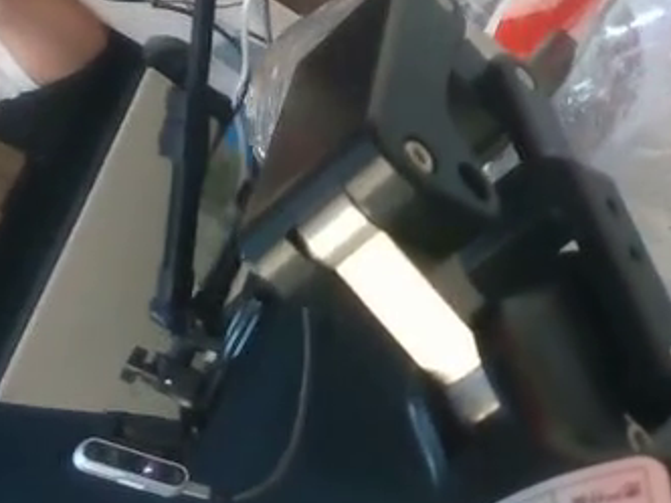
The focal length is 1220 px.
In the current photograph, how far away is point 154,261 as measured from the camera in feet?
4.327

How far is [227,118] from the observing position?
148.2 cm

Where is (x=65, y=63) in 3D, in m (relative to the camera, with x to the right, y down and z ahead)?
(-0.370, -0.259, 1.747)

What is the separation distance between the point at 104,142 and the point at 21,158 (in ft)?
7.228

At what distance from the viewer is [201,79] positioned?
961mm

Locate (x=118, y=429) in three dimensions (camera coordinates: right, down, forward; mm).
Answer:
(-169, 139, 977)

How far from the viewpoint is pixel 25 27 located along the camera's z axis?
1679mm

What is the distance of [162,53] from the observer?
163.0cm

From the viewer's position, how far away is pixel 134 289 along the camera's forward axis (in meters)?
1.309

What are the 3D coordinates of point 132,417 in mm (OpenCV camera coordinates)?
(-160, 131, 986)

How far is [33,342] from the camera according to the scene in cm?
123.8

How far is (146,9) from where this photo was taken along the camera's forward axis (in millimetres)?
1561

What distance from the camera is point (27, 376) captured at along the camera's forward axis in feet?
4.085
